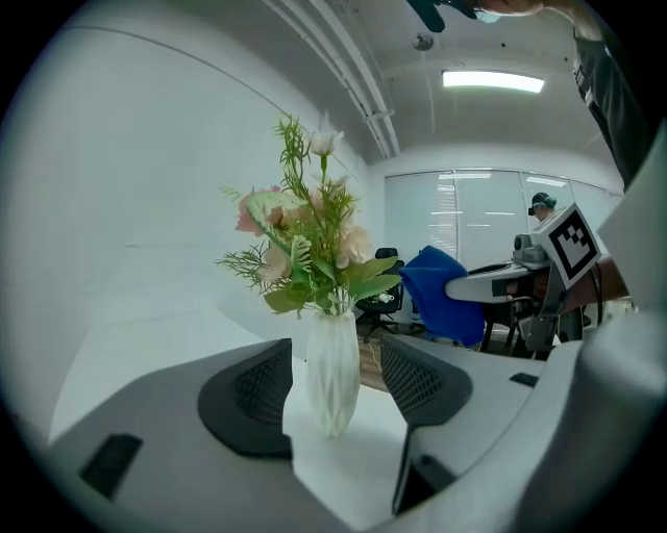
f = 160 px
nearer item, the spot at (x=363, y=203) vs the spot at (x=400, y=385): the spot at (x=400, y=385)
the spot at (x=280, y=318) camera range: 1.04 meters
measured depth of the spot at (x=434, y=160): 1.81 meters
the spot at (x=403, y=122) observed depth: 1.93 meters
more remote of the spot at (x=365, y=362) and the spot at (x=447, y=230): the spot at (x=447, y=230)
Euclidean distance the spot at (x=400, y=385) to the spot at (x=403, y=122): 3.19 meters
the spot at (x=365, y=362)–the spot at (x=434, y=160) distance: 2.73 meters
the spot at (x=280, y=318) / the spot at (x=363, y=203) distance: 1.84 meters
